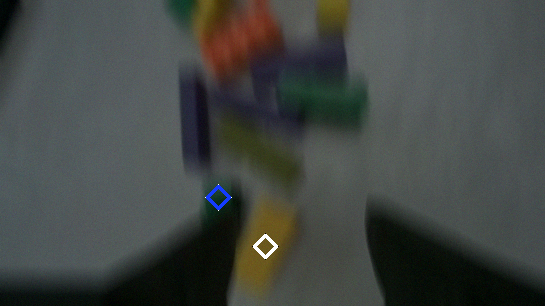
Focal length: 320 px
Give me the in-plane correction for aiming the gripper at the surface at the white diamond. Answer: 1.1cm left and 7.3cm down, roughly.
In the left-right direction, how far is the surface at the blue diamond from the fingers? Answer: For the surface at the blue diamond: 4.5cm left.
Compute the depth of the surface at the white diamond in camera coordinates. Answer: Around 22.6cm.
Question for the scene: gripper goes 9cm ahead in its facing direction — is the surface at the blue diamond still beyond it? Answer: yes
